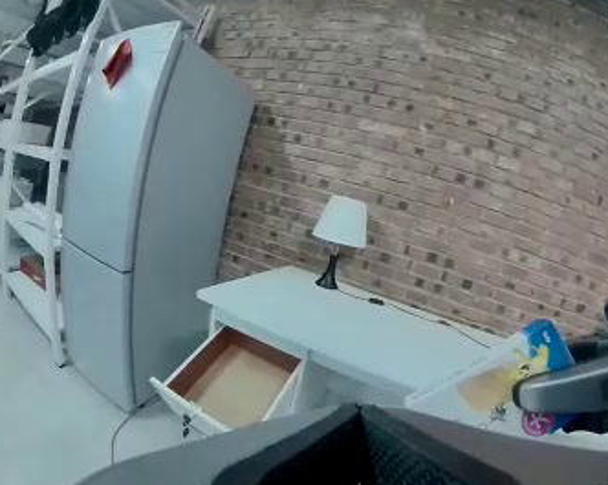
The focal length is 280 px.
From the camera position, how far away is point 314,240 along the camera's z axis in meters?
1.275

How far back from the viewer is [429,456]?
0.175 feet

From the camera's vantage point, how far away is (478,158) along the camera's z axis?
38.45 inches

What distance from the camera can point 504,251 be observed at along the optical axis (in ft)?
3.120

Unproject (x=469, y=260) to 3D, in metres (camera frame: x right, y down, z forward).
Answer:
(0.680, 0.067, 1.010)

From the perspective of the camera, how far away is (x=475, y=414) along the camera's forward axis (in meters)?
0.153

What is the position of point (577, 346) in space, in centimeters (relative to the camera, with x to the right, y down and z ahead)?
(23.1, 8.7, 15.6)

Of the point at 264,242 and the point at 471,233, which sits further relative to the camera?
the point at 264,242

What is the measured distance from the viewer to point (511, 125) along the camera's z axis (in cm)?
91.2

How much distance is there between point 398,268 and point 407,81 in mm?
825

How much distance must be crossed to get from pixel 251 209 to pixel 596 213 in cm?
158.7

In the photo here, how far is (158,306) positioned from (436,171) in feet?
4.224

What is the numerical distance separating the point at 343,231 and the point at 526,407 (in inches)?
35.25

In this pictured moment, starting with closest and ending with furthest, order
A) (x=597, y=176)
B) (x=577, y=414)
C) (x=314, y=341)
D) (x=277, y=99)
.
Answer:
(x=577, y=414) → (x=314, y=341) → (x=597, y=176) → (x=277, y=99)

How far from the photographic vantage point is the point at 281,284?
3.384ft

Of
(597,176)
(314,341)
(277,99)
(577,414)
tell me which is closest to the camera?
(577,414)

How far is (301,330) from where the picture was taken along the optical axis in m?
0.714

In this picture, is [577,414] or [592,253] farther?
[592,253]

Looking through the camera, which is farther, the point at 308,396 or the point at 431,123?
the point at 431,123

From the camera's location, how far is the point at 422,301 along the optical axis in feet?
3.593

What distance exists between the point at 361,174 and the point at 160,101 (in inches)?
32.01

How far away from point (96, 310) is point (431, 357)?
4.081 feet

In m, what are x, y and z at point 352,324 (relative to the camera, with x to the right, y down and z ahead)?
(0.147, 0.256, 0.822)
